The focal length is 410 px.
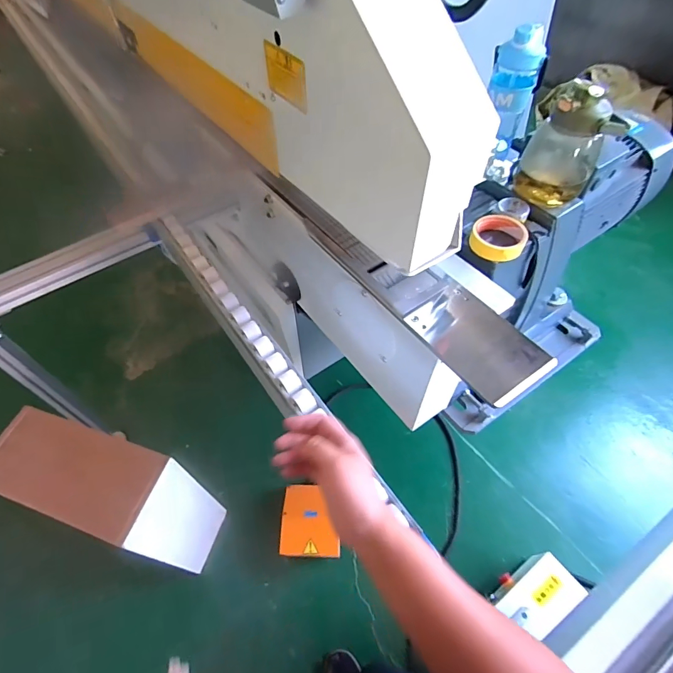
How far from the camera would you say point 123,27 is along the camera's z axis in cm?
125.4

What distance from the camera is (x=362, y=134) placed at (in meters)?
0.576

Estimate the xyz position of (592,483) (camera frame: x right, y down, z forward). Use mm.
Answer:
(952, 550, 1579)

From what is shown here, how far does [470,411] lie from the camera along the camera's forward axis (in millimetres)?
972

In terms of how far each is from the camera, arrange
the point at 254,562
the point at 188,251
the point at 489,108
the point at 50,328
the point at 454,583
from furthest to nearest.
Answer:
the point at 50,328 → the point at 254,562 → the point at 188,251 → the point at 489,108 → the point at 454,583

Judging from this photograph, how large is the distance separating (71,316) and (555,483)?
2067 millimetres

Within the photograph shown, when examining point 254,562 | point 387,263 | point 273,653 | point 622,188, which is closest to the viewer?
point 387,263

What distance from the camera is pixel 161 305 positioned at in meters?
1.770

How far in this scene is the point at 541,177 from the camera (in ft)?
2.669

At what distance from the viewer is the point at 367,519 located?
380 mm

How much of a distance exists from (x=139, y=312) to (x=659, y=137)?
1887mm

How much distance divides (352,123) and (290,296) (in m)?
0.553

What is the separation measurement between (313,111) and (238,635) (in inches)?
54.51

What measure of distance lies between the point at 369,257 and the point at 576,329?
69.7 centimetres

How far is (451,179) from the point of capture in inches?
23.00

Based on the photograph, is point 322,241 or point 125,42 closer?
point 322,241

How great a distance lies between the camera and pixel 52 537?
123.9cm

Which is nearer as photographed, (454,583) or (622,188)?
(454,583)

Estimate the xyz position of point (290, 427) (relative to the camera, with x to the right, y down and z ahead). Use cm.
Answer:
(-5.5, 10.5, 46.3)

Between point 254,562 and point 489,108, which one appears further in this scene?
point 254,562

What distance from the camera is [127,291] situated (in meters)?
1.878

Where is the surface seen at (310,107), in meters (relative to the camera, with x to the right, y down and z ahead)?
(-0.042, -0.362, 0.644)

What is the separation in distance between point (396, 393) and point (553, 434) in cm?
106.2
